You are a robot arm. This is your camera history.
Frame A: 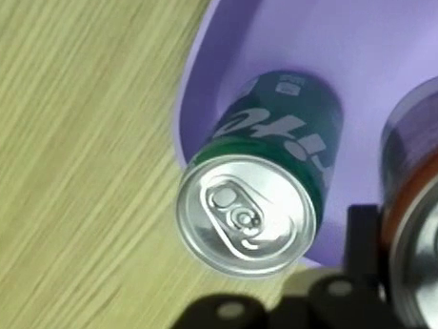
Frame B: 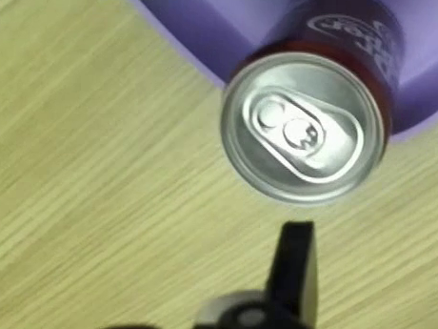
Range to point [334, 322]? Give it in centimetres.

approximately 38 centimetres

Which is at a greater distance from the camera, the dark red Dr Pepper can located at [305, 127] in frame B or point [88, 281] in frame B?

point [88, 281] in frame B

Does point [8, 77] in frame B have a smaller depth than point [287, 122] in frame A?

nope

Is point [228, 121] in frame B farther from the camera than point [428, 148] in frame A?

yep

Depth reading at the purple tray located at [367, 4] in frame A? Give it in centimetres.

approximately 33 centimetres

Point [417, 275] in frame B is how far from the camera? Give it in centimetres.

approximately 35 centimetres

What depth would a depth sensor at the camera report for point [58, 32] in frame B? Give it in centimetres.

approximately 35 centimetres

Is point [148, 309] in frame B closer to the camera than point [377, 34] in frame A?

nope

